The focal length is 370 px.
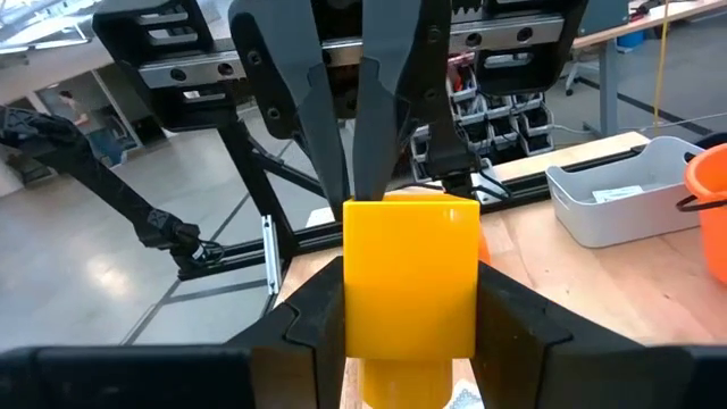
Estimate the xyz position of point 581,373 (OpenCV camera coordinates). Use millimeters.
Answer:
(30, 23, 50)

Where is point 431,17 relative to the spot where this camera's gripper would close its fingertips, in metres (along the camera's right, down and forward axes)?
(0.012, -0.084, 0.016)

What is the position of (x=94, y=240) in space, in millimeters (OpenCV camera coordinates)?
(-2906, 357, 3907)

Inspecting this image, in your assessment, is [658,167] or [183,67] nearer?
[183,67]

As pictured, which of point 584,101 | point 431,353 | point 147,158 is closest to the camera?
point 431,353

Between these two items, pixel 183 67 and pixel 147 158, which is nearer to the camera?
pixel 183 67

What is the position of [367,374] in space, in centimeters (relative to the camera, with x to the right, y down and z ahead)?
(0.1, 4.1, 9.0)

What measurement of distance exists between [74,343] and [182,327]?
848 mm

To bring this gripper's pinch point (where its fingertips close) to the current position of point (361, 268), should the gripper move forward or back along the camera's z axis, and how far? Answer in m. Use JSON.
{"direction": "back", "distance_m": 0.025}

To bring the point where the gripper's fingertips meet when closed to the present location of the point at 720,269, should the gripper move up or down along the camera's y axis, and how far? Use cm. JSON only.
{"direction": "down", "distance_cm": 5.0}

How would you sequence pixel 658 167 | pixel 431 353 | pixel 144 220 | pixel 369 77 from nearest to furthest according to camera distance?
pixel 431 353 < pixel 369 77 < pixel 658 167 < pixel 144 220

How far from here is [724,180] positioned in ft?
1.35

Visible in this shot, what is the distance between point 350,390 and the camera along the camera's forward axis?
0.45m

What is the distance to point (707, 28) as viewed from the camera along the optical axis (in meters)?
3.65

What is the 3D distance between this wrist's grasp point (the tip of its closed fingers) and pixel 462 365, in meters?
0.38

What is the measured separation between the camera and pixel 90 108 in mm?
5031

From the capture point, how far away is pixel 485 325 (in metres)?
0.08

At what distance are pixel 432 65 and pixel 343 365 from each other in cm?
10.9

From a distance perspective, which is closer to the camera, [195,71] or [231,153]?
[195,71]

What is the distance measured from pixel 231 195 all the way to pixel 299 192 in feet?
2.95

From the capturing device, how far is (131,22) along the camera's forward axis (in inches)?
5.72

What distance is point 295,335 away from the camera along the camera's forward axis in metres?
0.06

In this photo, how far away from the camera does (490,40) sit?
148 mm

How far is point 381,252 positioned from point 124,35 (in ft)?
0.46

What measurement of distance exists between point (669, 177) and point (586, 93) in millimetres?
3217

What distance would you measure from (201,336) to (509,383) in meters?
2.23

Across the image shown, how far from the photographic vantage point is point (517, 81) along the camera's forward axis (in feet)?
0.55
